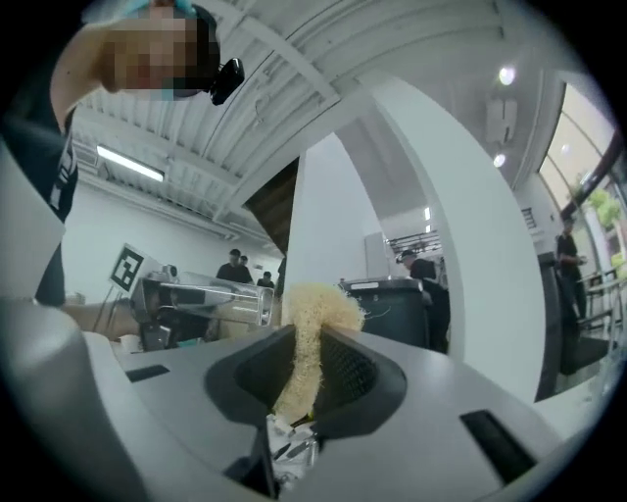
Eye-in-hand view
Input: what depth is the spot at column 213, row 272 at
(in feet) Roughly is fine.
Output: 9 ft
Input: How far is it from the spot at column 201, row 170 over to the spot at column 373, row 248 in feet? Roughly is fine.
Output: 8 ft
Input: Is the camera more than 2.1 ft away from the spot at column 201, row 170?
Output: yes
Input: Hey, which is nearer the camera, the spot at column 262, row 125 or the spot at column 394, row 296?
Output: the spot at column 394, row 296
Input: Need depth of the spot at column 346, row 252 from the camera. (in feet) Roughly is fine.
Output: 5 ft
Input: Please compute the straight-line distance between the spot at column 262, row 125 and the spot at column 346, row 252. (in feet) Roughly is fine.
Output: 5 ft
Input: Roughly how far is the spot at column 213, row 272 from the spot at column 394, row 296 in the actual scene in feet? Roughly is fine.
Output: 11 ft
